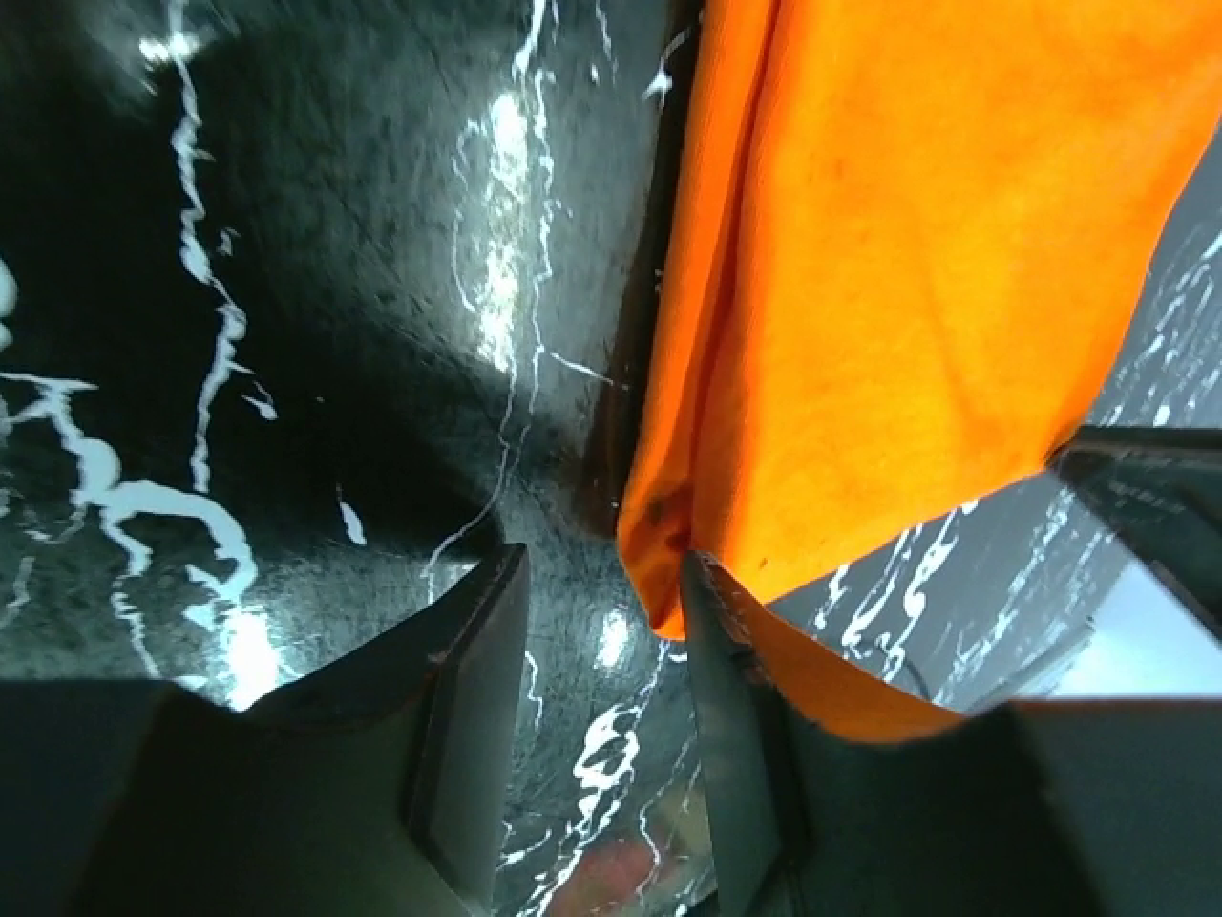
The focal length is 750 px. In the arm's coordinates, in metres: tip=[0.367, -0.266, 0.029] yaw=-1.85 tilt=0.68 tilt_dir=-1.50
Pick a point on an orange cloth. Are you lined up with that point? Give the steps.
Orange cloth: pixel (927, 190)
Going straight down, the gripper lands at: (562, 522)
Gap right in the image ≈ 0.076 m
Gap up in the image ≈ 0.061 m
Image right, in the arm's axes = (cos(yaw), sin(yaw)) = (cos(-1.85), sin(-1.85)) = (-0.276, -0.961)
Image up, in the arm's axes = (-sin(yaw), cos(yaw)) = (0.961, -0.276)
Move = gap right × image right + gap up × image up = 0.076 × (-0.276, -0.961) + 0.061 × (0.961, -0.276) = (0.038, -0.090) m
Goal = tip + move = (0.367, -0.266) + (0.038, -0.090) = (0.405, -0.356) m
Distance to move = √(0.038² + (-0.090)²) = 0.098 m
Lined up (within 0.02 m)? 0.098 ≥ 0.02, so no
